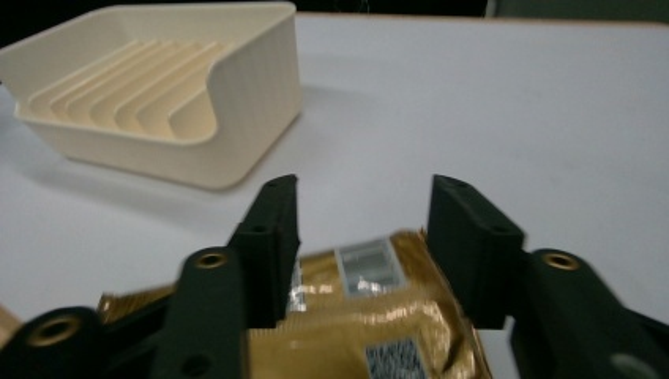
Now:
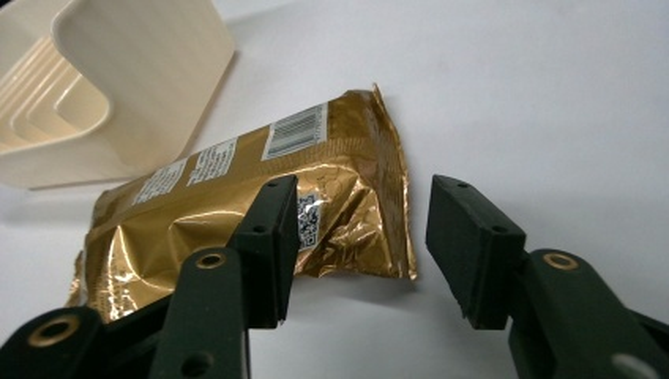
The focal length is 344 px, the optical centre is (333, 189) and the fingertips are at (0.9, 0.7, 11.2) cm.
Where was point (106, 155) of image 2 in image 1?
[188, 164]
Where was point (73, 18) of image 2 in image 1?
[223, 64]
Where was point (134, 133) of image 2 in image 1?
[220, 154]
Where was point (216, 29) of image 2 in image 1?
[295, 89]
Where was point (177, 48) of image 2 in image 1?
[269, 99]
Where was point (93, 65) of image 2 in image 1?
[219, 98]
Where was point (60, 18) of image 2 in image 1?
[217, 63]
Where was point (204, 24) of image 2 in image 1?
[289, 83]
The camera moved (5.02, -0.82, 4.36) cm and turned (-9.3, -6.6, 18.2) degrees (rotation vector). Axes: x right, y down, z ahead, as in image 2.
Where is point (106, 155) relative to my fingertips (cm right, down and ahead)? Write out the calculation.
Same point in image 1: (188, 164)
Lens distortion: small
With the camera's turn undone = (188, 164) rotated by (9.3, 6.6, -18.2) degrees = (221, 150)
Disparity in x = 221 - 106 = 115 px
Pixels from centre = 221 - 333 = -112 px
Depth = (focal length × move right - pixels from centre × move ahead) / disparity = (344 × 5.02 - (-112) × 4.36) / 115 = (1726.88 - (-488.32)) / 115 = 2215.2 / 115 = 19.3 cm
Right of the camera ≈ -12.9 cm
Down from the camera ≈ -1.9 cm
From the fingertips = (right, down, depth) - fingertips = (-12.9, -1.9, 19.3) - (0.9, 0.7, 11.2) = (-13.8, -2.6, 8.1) cm
Would closing now pinch that exact spot? no
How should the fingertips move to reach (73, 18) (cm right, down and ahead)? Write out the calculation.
Same point in image 1: (223, 64)
Lens distortion: small
With the camera's turn undone = (223, 64) rotated by (9.3, 6.6, -18.2) degrees = (216, 40)
Disparity in x = 216 - 73 = 143 px
Pixels from centre = 216 - 333 = -117 px
Depth = (focal length × move right - pixels from centre × move ahead) / disparity = (344 × 5.02 - (-117) × 4.36) / 143 = (1726.88 - (-510.12)) / 143 = 2237 / 143 = 15.6 cm
Right of the camera ≈ -11.9 cm
Down from the camera ≈ -7.8 cm
From the fingertips = (right, down, depth) - fingertips = (-11.9, -7.8, 15.6) - (0.9, 0.7, 11.2) = (-12.8, -8.5, 4.4) cm
Would closing now pinch that exact spot? no
